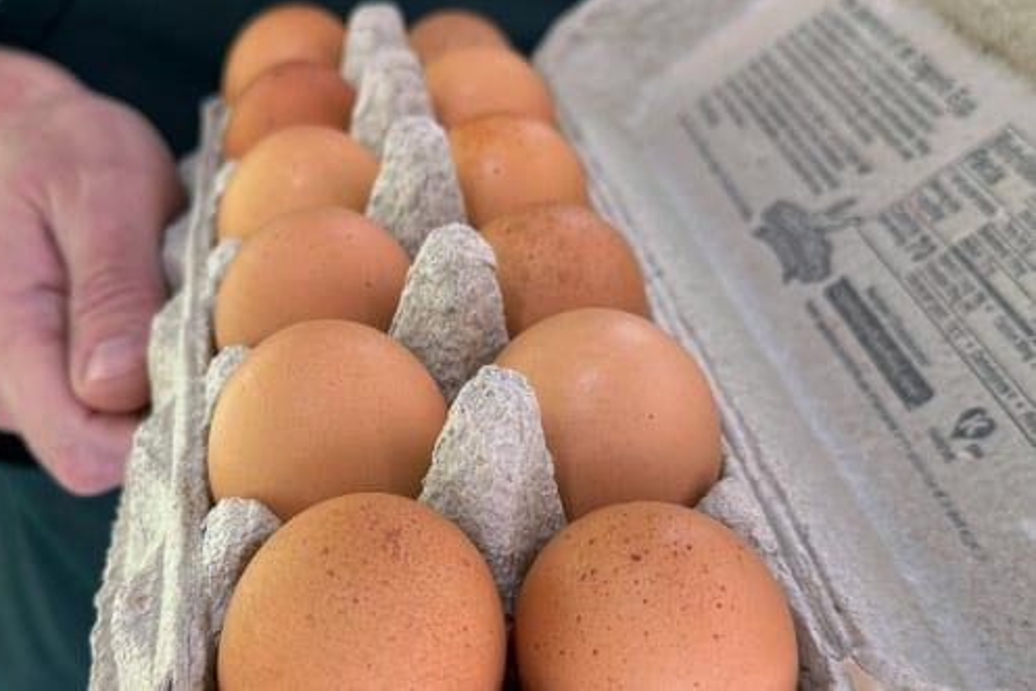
The estimated depth of the point at (1022, 380) from the camera is 34 centimetres.
The distance from the camera to the egg shell at (324, 418) is 33 centimetres.
The real-world distance between the egg shell at (324, 418) and the point at (28, 378) is approximately 14 centimetres.
